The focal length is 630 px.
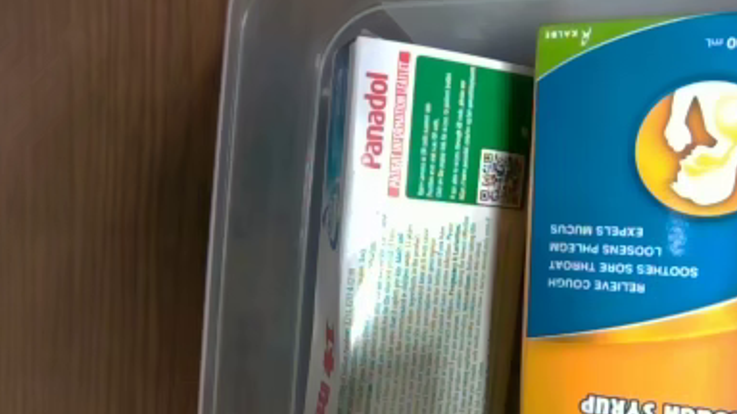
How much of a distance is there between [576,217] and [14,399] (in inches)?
11.30

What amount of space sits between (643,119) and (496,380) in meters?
0.072

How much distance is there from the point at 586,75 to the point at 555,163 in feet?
0.063

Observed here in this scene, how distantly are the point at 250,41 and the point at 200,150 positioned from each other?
0.420 ft

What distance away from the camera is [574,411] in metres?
0.133

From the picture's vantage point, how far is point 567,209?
0.135 meters

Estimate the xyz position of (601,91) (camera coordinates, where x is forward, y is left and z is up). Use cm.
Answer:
(13.2, -4.9, 2.4)

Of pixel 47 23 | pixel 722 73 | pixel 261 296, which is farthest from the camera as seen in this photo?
pixel 47 23

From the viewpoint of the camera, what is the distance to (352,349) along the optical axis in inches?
6.07

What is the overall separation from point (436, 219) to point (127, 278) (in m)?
0.170

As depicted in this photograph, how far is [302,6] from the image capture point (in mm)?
148

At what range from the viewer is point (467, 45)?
15.8 cm

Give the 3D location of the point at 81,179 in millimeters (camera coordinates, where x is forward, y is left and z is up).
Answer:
(282, 131, 13)

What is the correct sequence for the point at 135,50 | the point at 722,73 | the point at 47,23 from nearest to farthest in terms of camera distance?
the point at 722,73
the point at 135,50
the point at 47,23

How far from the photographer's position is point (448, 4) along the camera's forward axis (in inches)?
6.02

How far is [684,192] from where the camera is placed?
127 millimetres

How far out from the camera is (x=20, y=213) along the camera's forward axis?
0.297 m

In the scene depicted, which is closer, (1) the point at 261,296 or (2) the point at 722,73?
(2) the point at 722,73

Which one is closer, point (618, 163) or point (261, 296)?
point (618, 163)

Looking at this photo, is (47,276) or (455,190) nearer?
(455,190)

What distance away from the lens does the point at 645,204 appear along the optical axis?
129 mm

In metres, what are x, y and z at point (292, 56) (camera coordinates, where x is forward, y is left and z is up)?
(0.152, 0.018, 0.036)

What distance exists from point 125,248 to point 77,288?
0.114 feet
